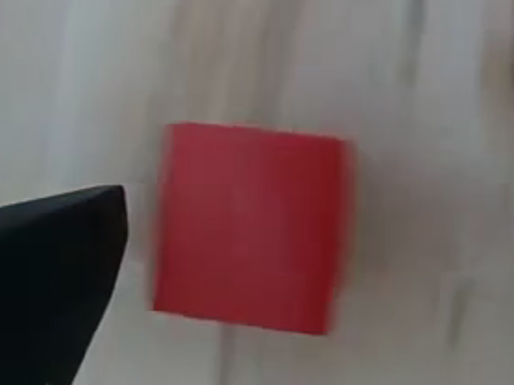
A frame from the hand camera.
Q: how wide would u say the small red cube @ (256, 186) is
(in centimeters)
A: It measures about 2.8cm.
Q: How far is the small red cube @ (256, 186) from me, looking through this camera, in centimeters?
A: The small red cube @ (256, 186) sits about 9.1cm away.
